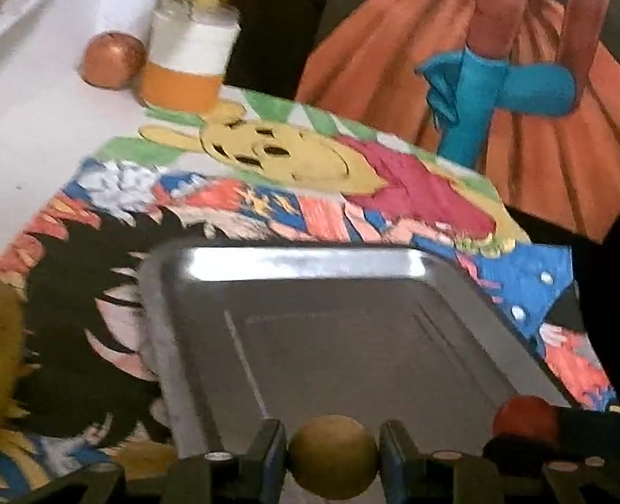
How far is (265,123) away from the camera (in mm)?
518

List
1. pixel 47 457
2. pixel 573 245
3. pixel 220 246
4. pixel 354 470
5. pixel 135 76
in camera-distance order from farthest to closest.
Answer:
1. pixel 573 245
2. pixel 135 76
3. pixel 220 246
4. pixel 47 457
5. pixel 354 470

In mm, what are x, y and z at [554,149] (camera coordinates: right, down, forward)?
(392, -173, 782)

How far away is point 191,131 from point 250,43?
35.5 cm

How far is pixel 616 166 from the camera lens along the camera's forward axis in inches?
30.76

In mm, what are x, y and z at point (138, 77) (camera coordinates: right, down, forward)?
(-180, -186, 518)

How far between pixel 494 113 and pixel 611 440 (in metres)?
0.67

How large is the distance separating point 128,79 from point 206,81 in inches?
3.70

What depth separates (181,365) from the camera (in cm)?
20.7

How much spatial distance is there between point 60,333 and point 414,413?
164mm

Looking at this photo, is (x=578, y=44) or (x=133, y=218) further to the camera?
(x=578, y=44)

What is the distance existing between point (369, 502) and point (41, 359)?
5.71 inches

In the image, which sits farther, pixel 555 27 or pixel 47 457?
pixel 555 27

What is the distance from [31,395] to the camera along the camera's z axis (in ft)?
0.59

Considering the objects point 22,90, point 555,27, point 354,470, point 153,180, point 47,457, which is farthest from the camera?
point 555,27

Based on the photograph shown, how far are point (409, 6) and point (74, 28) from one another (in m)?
0.46

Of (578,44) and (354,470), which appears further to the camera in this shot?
(578,44)

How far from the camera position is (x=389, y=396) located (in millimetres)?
238

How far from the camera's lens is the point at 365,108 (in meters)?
0.78

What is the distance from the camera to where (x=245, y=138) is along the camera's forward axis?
48.1 centimetres

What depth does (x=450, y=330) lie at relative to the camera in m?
0.30

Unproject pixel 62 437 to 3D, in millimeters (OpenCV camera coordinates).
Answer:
(-91, 65, 168)

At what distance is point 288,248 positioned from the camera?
302 millimetres
